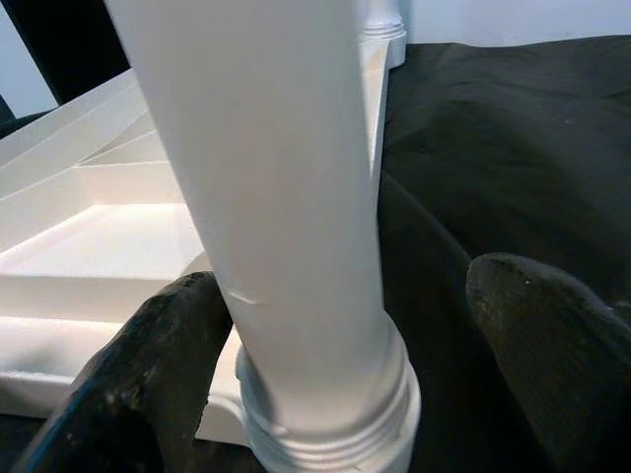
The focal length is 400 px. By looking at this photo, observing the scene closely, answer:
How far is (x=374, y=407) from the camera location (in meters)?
0.088

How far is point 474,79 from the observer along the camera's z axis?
1.494 feet

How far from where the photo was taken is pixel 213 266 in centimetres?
7.7

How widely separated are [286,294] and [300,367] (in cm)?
2.0

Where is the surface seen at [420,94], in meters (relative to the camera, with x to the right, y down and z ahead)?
(0.111, -0.146, 0.420)

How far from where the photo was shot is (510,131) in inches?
13.03

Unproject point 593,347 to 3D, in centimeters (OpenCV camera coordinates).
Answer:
(4.4, 1.9, 6.3)

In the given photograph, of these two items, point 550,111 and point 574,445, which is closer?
point 574,445

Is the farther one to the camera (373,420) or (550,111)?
(550,111)

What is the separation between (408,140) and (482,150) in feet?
0.188

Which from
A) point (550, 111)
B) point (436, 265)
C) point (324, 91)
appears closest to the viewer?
point (324, 91)

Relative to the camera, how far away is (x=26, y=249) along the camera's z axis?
0.242m

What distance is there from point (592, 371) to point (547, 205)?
20.2 cm

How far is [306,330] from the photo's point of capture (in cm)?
7.3

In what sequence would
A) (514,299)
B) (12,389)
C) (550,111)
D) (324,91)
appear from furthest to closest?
1. (550,111)
2. (12,389)
3. (514,299)
4. (324,91)

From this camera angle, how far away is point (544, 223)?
0.221 meters

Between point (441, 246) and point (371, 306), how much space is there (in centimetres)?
13.7

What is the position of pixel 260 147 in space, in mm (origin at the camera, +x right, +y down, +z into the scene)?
(-8, -12, 55)

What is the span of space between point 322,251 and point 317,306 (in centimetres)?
1.1

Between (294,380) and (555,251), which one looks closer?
(294,380)

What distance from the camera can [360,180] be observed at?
0.069m

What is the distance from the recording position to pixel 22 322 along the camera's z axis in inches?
7.44

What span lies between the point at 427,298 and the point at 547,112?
0.283 metres
